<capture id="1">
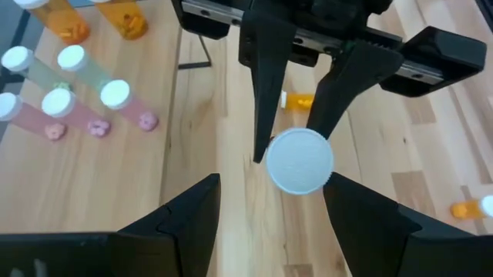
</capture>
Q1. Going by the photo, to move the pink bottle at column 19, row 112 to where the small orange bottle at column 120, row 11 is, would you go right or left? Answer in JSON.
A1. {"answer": "right"}

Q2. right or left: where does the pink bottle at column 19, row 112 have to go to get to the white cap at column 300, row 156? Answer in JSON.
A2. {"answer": "right"}

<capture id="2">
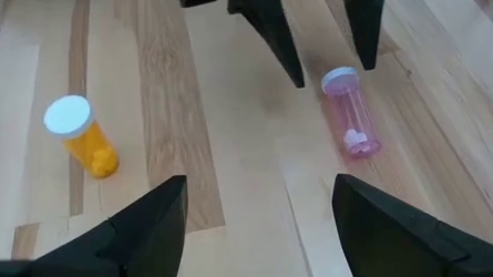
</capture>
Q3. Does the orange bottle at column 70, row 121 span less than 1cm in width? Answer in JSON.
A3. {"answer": false}

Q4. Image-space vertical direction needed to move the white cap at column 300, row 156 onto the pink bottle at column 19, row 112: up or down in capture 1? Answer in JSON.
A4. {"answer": "up"}

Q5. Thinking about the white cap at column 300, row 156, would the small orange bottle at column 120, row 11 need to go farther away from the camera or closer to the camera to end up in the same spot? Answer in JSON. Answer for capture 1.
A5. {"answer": "closer"}

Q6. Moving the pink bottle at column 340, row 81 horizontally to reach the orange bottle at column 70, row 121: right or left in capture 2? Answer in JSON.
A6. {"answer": "left"}

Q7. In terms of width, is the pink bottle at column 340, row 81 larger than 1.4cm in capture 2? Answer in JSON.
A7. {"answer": true}

